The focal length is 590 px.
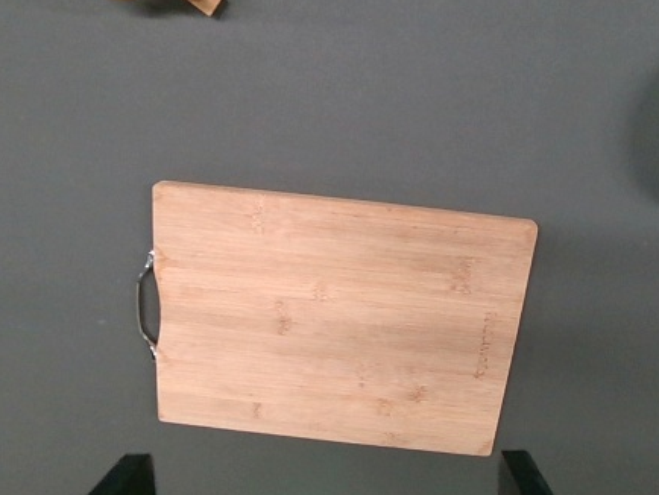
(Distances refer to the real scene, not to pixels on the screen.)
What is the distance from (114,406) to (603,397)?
0.480 meters

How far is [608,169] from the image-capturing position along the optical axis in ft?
1.587

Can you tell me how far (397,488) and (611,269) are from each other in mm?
305

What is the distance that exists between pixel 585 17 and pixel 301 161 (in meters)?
0.254

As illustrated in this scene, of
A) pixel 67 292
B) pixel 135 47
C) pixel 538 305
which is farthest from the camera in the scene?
pixel 67 292

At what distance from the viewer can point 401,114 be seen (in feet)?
1.598

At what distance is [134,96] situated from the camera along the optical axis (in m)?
0.504

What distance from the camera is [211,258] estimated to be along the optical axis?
0.528m

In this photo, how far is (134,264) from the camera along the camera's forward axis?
548mm

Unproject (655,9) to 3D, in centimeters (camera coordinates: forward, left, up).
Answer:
(44.6, -25.3, 18.5)

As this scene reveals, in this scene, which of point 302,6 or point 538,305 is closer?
point 302,6

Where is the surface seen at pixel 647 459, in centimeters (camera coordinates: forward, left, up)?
(55.9, -31.8, -21.2)

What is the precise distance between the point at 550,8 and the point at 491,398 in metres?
0.342

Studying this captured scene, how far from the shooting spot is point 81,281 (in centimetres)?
55.8

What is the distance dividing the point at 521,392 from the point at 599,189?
0.669ft

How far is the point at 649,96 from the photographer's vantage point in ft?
1.523

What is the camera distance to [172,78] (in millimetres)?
497

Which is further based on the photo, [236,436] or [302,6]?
[236,436]

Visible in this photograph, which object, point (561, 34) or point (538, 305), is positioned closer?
point (561, 34)

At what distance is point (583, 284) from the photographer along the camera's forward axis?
51.4 centimetres

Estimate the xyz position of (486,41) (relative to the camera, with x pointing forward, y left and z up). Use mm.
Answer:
(465, -125, 163)

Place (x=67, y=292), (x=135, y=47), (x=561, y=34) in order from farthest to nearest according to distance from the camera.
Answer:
(x=67, y=292), (x=135, y=47), (x=561, y=34)

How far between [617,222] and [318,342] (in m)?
0.286
